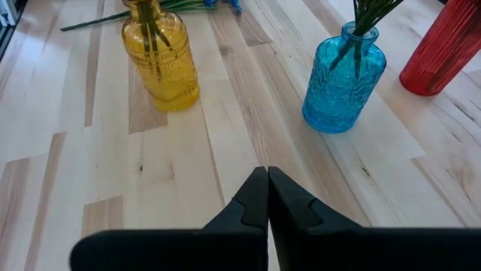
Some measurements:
In Hebrew reading order, which of the yellow vase at pixel column 154, row 32 or the red vase at pixel column 449, row 45 would be read last?

the yellow vase

If the blue vase at pixel column 349, row 61 and the yellow vase at pixel column 154, row 32 are sorted by x with reverse=True, which ends up last, the yellow vase at pixel column 154, row 32 or the blue vase at pixel column 349, row 61?

the yellow vase

With the camera turned upside down around its lens axis, which side of the red vase at pixel column 449, row 45 would the blue vase at pixel column 349, row 61 be on, right or left?

right

